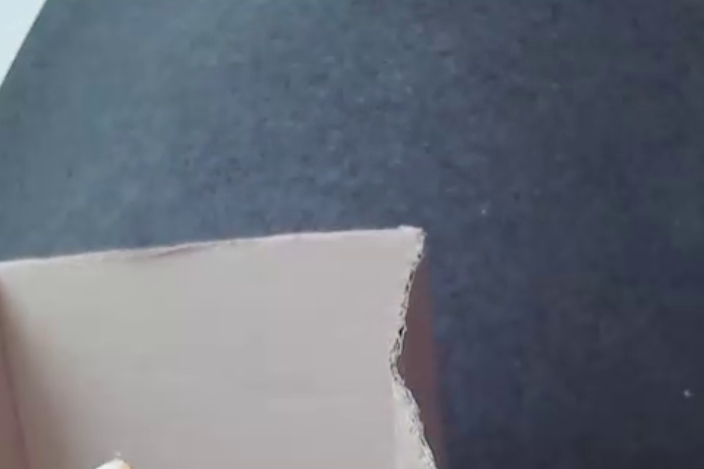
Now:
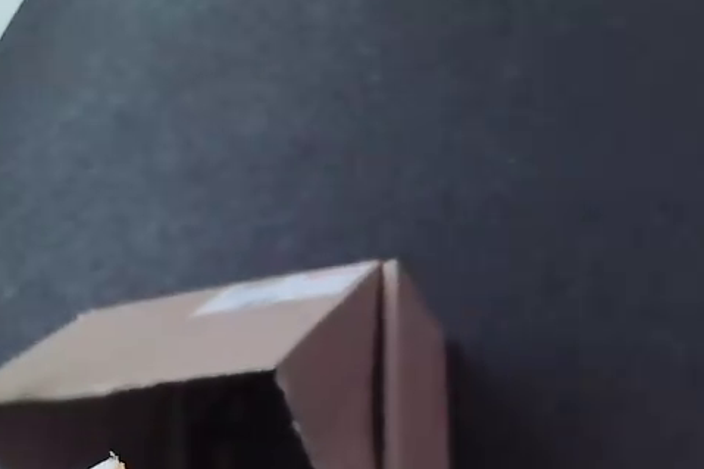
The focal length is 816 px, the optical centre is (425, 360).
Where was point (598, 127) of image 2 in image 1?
out of view
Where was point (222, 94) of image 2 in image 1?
[264, 205]
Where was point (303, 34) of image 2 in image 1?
[378, 114]
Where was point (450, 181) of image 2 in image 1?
[593, 416]
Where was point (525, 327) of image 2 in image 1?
out of view
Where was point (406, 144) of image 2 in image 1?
[528, 339]
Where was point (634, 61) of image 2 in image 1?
out of view
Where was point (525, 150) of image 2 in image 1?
out of view
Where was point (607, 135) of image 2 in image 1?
out of view
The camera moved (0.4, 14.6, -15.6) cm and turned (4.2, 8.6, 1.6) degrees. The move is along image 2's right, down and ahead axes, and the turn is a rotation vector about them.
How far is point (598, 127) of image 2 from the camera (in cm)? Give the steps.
Same point in image 1: out of view, so can't triangulate
Estimated depth: about 44.8 cm
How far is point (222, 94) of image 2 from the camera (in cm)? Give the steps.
Same point in image 1: (264, 205)
Lens distortion: too large to triangulate
Estimated depth: about 54.3 cm
